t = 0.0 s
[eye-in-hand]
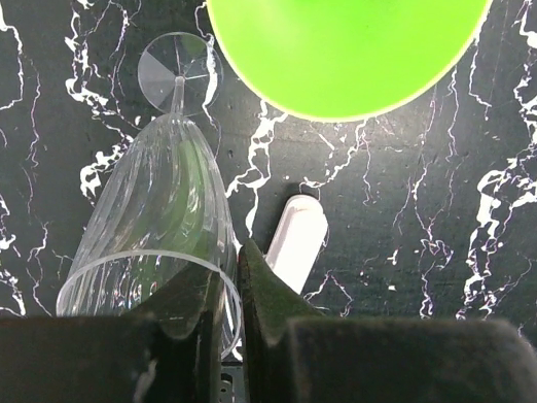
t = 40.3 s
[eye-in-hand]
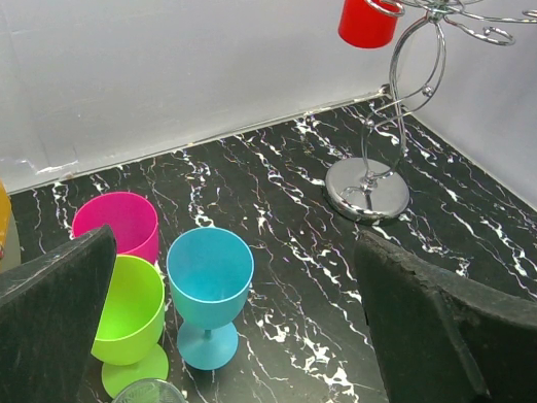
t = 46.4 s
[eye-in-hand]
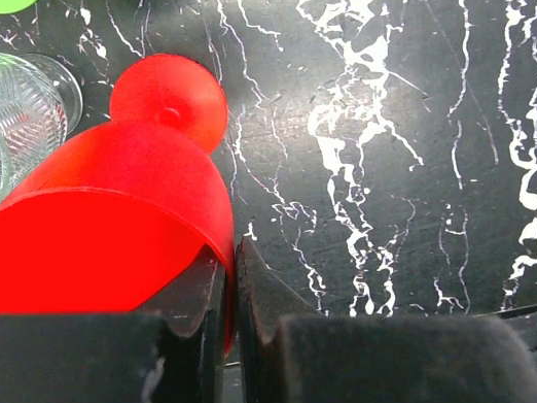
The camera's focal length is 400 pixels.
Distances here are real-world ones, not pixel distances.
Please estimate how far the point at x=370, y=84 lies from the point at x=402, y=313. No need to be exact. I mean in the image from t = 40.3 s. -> My estimate is 911 millimeters.
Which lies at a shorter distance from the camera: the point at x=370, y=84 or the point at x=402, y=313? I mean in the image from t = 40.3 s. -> The point at x=402, y=313 is the nearer one.
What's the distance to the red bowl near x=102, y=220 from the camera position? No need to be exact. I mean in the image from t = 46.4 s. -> That's 147 millimeters.
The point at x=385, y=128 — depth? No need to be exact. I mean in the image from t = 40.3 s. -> Its depth is about 852 millimeters.
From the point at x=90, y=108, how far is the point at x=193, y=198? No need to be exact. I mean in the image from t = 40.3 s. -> My estimate is 220 millimeters.
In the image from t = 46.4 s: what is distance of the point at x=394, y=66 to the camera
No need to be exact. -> 265 millimeters from the camera.
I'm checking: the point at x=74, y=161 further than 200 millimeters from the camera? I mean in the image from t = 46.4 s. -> No
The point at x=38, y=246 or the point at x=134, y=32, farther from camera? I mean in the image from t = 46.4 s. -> The point at x=134, y=32 is the more distant one.
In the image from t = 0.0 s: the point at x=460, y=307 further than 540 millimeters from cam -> No
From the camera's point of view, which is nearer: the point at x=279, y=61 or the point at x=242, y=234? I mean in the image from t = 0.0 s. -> The nearer one is the point at x=279, y=61.
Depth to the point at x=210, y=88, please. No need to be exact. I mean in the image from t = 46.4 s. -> Looks like 246 millimeters.
